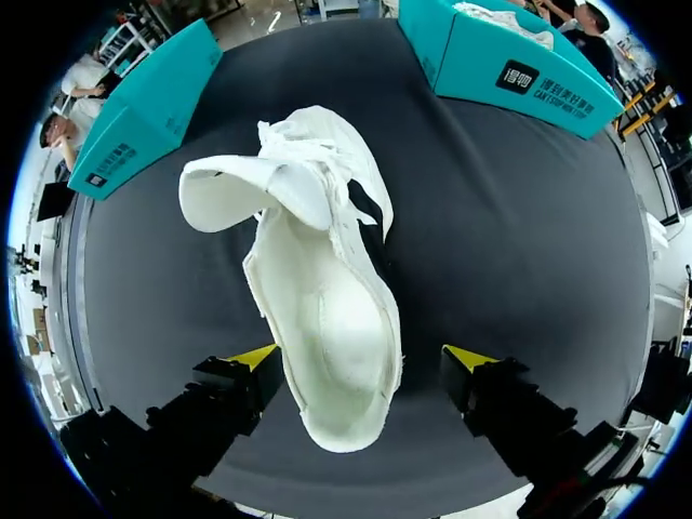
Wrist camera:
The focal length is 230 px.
the spot at (289,414) z-depth (inches): 8.2
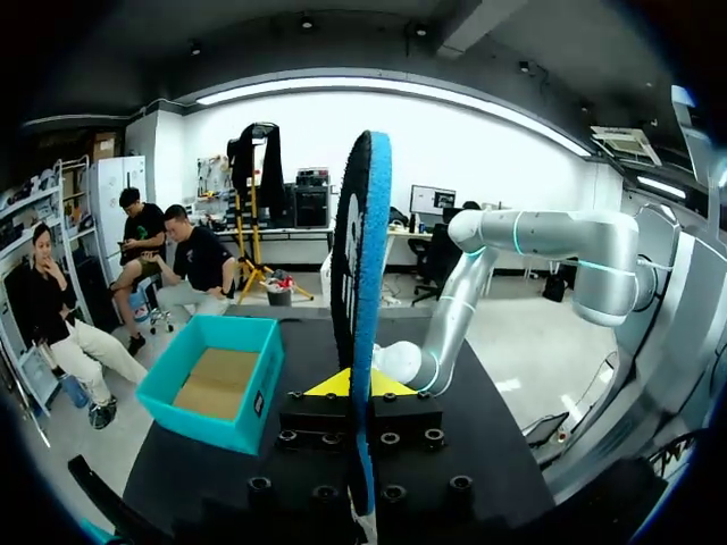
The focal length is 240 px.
the spot at (261,388) z-depth (inches): 19.3
